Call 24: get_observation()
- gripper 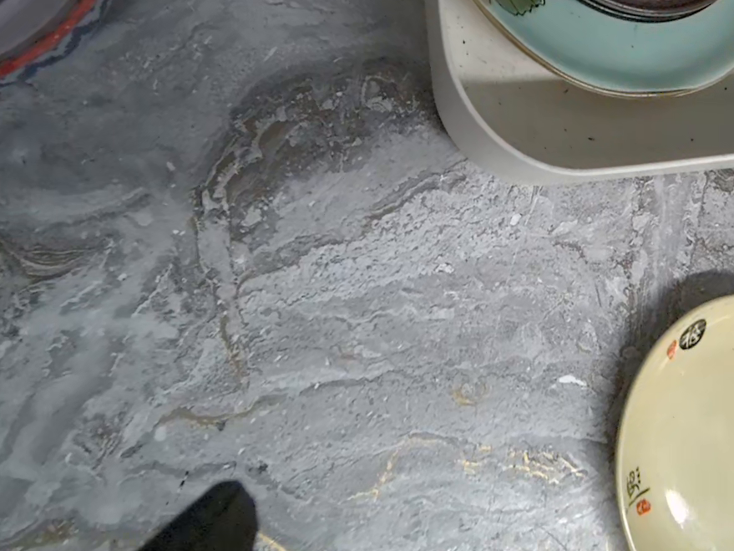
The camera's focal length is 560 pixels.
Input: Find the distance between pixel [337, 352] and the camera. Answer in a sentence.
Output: It's roughly 26.6 cm from the lens.
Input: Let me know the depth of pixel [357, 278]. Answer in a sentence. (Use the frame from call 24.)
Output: That's 26.6 cm.
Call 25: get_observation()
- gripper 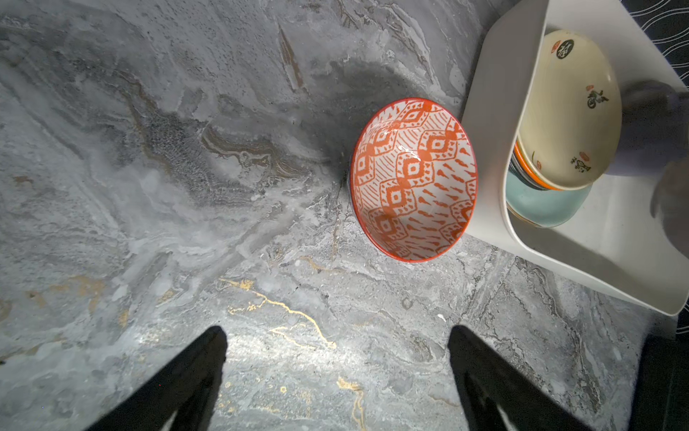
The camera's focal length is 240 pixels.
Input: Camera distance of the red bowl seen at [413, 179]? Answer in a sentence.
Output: The depth is 22.2 cm.
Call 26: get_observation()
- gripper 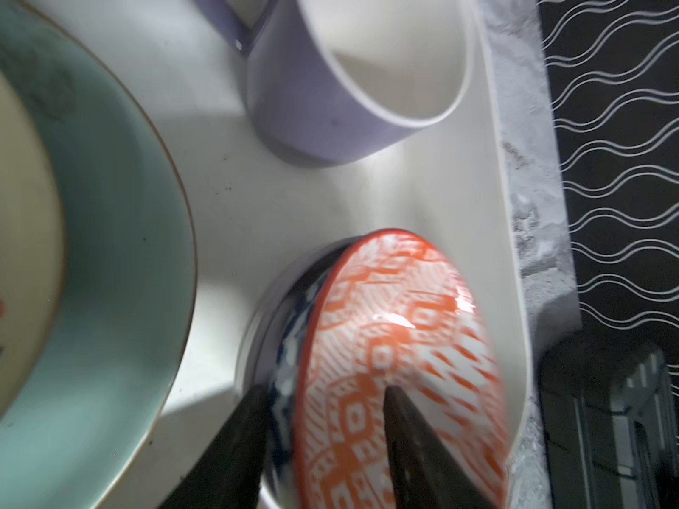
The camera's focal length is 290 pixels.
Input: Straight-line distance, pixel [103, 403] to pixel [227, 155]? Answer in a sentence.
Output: That's roughly 11.8 cm.
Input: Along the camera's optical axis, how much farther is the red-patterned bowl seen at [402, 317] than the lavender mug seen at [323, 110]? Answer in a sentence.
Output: The red-patterned bowl seen at [402, 317] is 3.6 cm farther back.
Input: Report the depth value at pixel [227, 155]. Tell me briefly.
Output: Roughly 15.5 cm.
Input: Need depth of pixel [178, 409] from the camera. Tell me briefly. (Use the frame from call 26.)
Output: Somewhere near 14.5 cm.
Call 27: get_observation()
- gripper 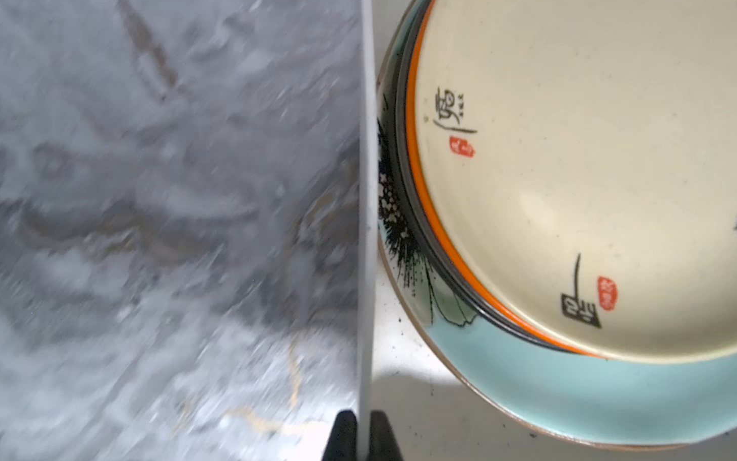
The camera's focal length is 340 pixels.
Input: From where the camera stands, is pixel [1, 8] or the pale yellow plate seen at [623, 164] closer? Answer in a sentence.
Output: The nearer one is the pale yellow plate seen at [623, 164].
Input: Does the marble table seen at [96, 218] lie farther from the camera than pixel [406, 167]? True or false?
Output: true
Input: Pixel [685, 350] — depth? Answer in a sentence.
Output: It's about 9.6 cm away.
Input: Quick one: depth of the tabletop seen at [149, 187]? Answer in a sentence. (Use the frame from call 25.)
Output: It's about 17.4 cm away.
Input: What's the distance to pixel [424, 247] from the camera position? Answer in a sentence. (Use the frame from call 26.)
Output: The depth is 13.9 cm.
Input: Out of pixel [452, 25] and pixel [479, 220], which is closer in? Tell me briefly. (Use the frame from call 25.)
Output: Pixel [479, 220].
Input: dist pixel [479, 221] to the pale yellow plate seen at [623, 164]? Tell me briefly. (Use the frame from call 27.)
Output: Roughly 5.0 cm in a straight line.
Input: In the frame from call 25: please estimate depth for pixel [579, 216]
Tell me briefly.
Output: Around 35.1 cm.
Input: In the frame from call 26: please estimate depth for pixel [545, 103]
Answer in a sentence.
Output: Its depth is about 35.2 cm.
